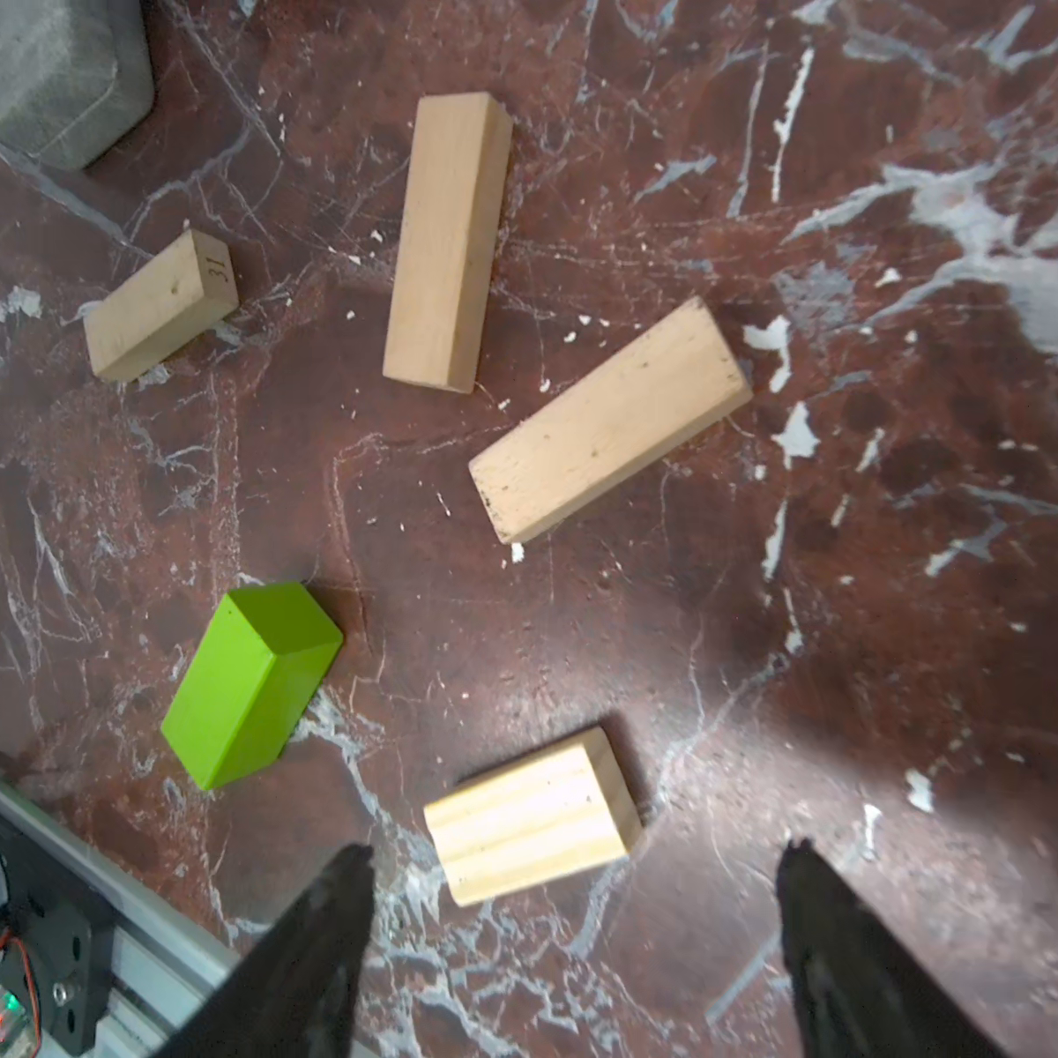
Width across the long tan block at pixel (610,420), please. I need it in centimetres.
2.7 cm
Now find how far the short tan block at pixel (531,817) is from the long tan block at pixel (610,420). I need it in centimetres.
10.3 cm
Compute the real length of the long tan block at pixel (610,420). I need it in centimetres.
7.5 cm
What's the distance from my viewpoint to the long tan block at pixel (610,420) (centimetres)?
15.2 cm
